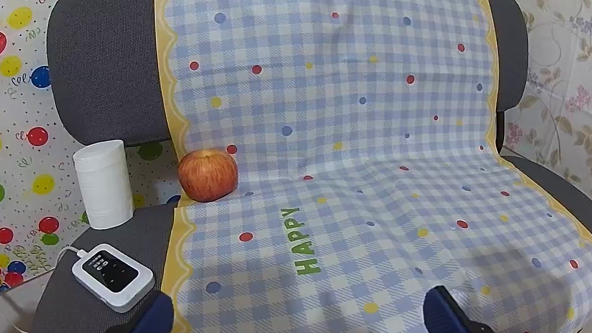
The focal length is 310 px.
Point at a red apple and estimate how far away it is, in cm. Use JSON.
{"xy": [208, 174], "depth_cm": 38.9}
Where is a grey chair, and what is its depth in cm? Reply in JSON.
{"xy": [101, 44], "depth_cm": 31.6}
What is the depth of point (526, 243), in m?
0.321
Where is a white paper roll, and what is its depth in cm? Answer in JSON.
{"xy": [104, 184], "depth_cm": 34.1}
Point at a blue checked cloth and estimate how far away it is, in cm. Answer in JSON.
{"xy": [324, 120], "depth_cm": 44.7}
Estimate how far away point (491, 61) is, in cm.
45.5
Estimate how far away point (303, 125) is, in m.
0.441
